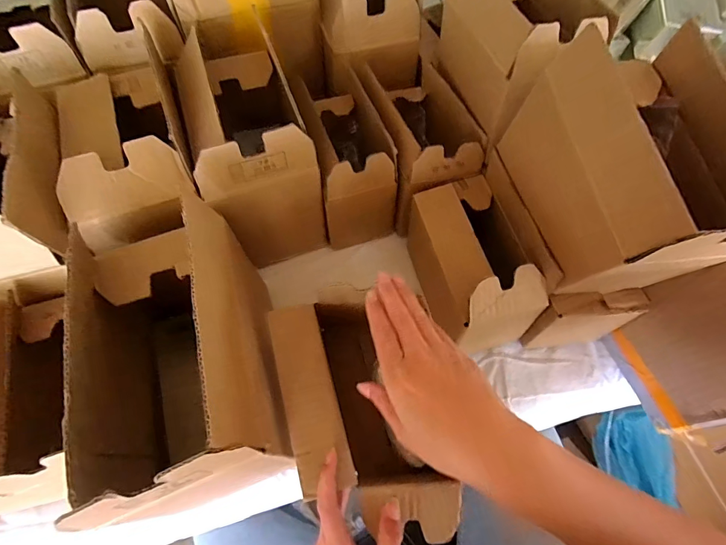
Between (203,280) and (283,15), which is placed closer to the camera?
(203,280)

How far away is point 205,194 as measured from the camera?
0.405 metres

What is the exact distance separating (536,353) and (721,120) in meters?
0.303

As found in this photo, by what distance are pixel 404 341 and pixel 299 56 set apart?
0.466 metres

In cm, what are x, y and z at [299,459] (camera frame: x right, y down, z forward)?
(-5.5, 16.1, 34.2)

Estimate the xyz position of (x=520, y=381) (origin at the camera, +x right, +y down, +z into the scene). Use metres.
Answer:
(0.194, 0.134, 0.488)

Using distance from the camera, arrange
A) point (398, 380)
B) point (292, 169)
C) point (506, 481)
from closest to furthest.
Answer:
point (506, 481)
point (398, 380)
point (292, 169)

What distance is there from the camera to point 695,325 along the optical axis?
0.370m

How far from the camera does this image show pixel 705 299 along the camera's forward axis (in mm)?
351

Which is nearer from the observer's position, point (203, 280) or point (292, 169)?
point (203, 280)

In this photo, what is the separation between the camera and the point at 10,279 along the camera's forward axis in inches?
15.30

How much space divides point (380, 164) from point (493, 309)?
20.3 cm

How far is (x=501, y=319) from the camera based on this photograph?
1.339ft

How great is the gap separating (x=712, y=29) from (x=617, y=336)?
1.260ft

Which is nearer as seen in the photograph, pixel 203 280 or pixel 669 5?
pixel 203 280

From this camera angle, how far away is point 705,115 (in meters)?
0.293

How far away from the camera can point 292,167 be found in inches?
16.57

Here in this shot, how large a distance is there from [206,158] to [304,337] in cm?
19.4

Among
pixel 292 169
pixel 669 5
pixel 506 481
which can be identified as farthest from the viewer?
pixel 669 5

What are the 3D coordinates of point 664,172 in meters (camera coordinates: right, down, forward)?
(0.195, -0.065, 0.257)

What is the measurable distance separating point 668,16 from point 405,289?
481mm

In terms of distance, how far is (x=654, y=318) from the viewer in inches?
16.24

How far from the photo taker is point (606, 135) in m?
0.288
